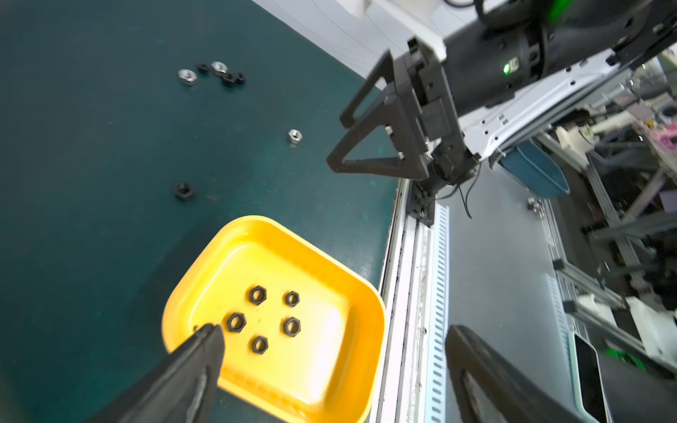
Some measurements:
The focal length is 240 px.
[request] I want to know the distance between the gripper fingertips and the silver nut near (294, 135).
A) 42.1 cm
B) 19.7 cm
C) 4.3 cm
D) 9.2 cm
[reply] A)
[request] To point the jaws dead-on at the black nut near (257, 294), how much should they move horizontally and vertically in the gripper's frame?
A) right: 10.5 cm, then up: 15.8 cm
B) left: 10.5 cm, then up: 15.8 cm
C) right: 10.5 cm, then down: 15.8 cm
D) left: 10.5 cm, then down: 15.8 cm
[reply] D)
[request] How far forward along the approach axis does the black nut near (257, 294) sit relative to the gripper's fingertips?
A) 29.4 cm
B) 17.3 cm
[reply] B)
